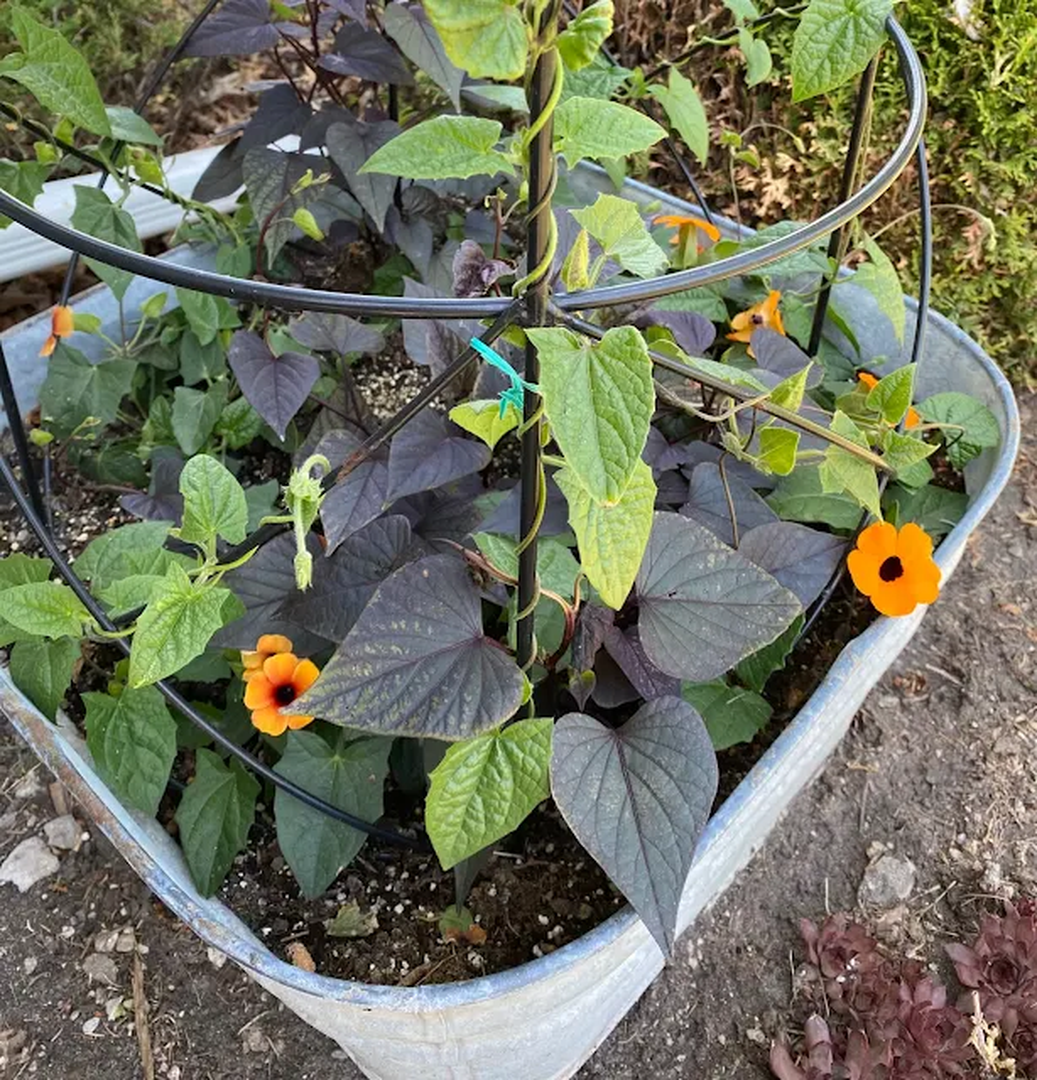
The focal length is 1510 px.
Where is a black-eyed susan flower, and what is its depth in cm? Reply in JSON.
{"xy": [894, 567], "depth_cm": 75.3}
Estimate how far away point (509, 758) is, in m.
0.643
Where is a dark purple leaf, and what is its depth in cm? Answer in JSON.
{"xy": [639, 802], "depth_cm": 63.2}
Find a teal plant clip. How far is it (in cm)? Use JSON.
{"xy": [510, 373], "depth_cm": 54.3}
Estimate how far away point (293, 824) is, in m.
0.737
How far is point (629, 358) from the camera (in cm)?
51.9
